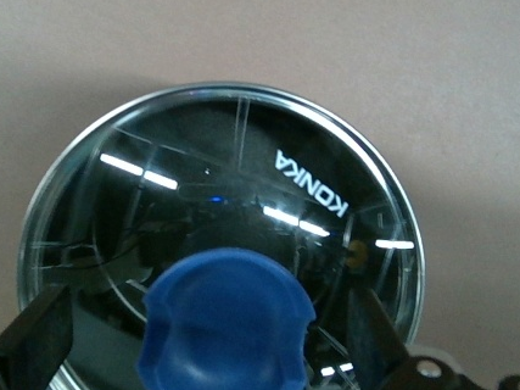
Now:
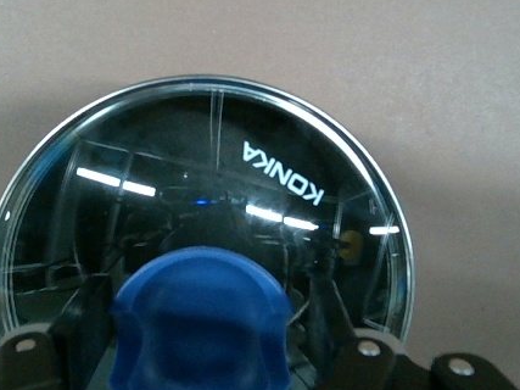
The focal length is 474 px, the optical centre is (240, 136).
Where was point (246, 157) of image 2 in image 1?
[278, 166]
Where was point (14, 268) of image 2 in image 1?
[42, 244]
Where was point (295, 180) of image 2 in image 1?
[322, 192]
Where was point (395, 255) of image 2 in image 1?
[407, 270]
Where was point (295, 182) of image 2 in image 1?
[322, 193]
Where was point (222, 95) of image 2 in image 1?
[260, 103]
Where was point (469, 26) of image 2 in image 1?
[494, 53]
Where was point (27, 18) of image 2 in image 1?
[68, 6]
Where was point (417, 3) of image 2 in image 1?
[446, 26]
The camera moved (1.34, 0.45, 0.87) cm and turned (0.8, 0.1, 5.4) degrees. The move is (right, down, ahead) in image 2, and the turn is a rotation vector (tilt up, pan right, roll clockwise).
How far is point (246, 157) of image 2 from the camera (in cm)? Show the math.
In image 1: (278, 166)
Lens distortion: small
Corrected for the turn = (278, 166) rotated by (-0.8, -0.1, -5.4) degrees = (280, 169)
Parallax in x = 280 - 246 = 34 px
Pixels from centre = 280 - 240 = 40 px
Depth = (focal length × move right - pixels from centre × move ahead) / parallax = (474 × 1.34 - 40 × 0.87) / 34 = (635.16 - 34.8) / 34 = 600.36 / 34 = 17.7 cm
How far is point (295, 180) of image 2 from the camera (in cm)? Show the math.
In image 1: (322, 192)
Lens distortion: small
Corrected for the turn = (322, 192) rotated by (-0.8, -0.1, -5.4) degrees = (327, 191)
Parallax in x = 327 - 295 = 32 px
Pixels from centre = 327 - 240 = 87 px
Depth = (focal length × move right - pixels from centre × move ahead) / parallax = (474 × 1.34 - 87 × 0.87) / 32 = (635.16 - 75.69) / 32 = 559.47 / 32 = 17.5 cm
